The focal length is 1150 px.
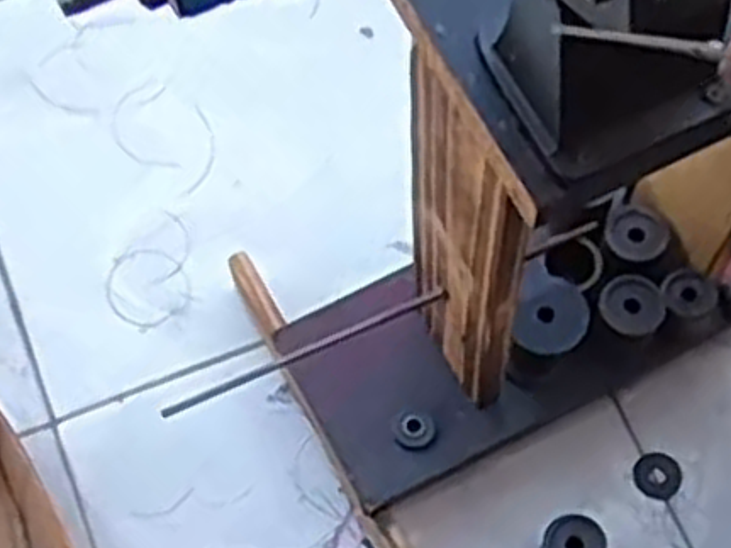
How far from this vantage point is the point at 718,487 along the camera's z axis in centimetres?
83.6

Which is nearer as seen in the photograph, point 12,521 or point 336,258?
point 12,521

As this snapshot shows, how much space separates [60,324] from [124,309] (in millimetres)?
52

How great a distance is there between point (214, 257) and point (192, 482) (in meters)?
0.186

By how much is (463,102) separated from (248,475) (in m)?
0.407

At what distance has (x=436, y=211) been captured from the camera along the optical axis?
66.2 centimetres

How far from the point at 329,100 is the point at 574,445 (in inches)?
14.41

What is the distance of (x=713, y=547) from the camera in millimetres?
817

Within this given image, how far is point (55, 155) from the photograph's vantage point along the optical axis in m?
0.981

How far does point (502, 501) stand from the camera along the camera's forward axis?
2.729 feet

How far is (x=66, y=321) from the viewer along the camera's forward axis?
0.913 metres

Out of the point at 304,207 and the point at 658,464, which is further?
the point at 304,207

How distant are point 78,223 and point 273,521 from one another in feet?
0.986

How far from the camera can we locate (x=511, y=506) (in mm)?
831

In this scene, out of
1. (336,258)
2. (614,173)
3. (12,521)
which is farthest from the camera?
(336,258)

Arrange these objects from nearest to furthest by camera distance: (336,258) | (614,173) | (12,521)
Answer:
(614,173)
(12,521)
(336,258)

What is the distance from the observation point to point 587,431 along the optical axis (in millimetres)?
848

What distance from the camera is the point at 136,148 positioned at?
0.986 metres

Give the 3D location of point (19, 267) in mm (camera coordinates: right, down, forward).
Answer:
(-277, -5, 936)

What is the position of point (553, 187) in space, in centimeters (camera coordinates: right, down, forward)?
(8.2, -3.7, 50.5)

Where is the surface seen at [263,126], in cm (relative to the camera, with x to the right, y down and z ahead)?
(-8.6, -12.4, 99.4)

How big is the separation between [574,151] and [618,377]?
13.13 inches

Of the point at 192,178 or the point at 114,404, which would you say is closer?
the point at 114,404
